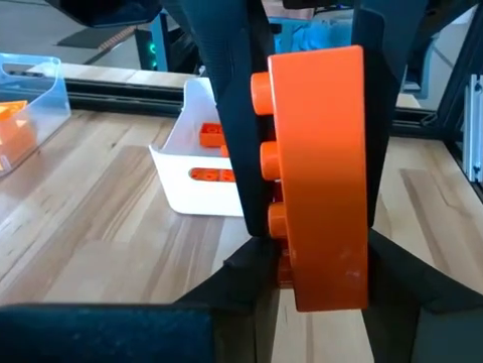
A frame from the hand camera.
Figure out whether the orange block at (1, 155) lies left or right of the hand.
My answer: left.

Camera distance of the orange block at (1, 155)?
I'd estimate 379 mm.

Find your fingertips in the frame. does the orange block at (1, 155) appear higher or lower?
In the frame, the orange block at (1, 155) appears higher than the fingertips.

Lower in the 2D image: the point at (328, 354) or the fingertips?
In the 2D image, the point at (328, 354) appears lower than the fingertips.

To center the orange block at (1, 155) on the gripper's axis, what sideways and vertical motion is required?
It's 350 mm left and 42 mm down.

